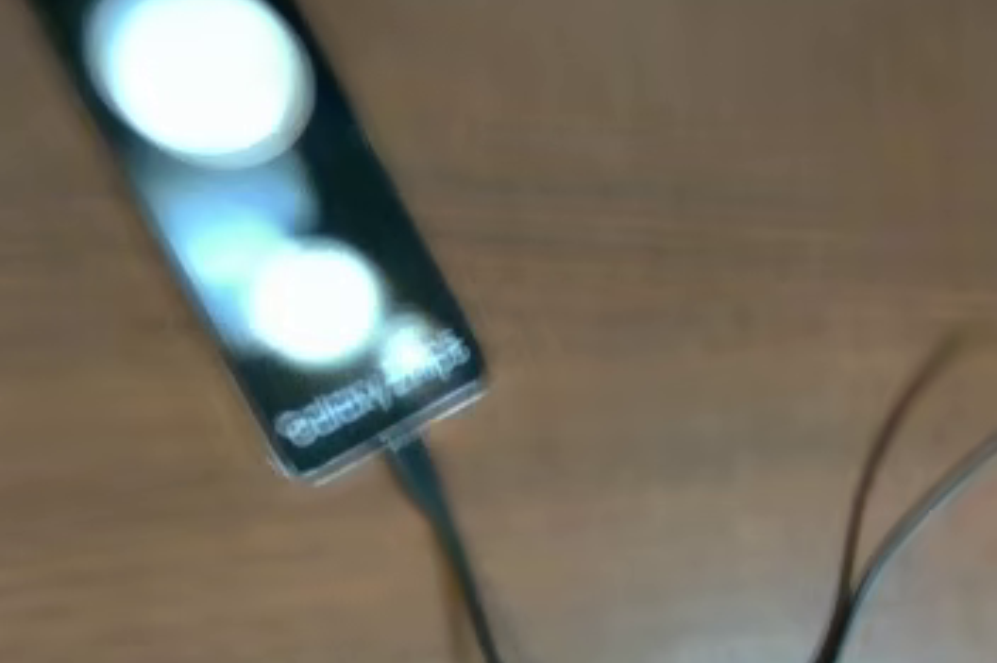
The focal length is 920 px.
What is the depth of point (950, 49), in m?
0.389
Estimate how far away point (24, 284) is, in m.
0.243
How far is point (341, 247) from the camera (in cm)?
26.9
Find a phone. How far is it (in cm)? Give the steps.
Position in the image: (188, 52)
Opposite edges: (154, 232), (358, 122)
Span in the image = √((358 - 154)² + (232 - 122)²) = 232 px
Actual span ≈ 6.9 cm
Distance from the camera = focal length × actual span / span in the image = 920 × 6.9 / 232 = 27.4 cm
